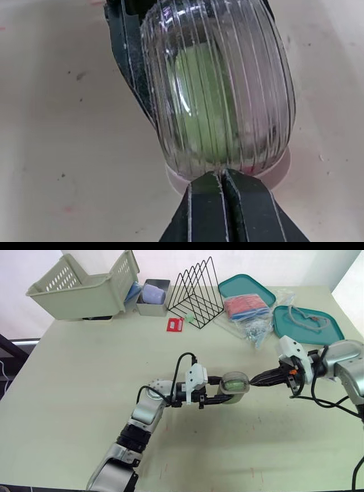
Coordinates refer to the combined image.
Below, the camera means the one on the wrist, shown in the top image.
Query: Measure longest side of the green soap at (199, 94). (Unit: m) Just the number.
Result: 0.038
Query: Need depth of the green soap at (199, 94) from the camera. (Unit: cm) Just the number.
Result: 11.1
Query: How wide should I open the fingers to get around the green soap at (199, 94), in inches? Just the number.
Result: 0.7
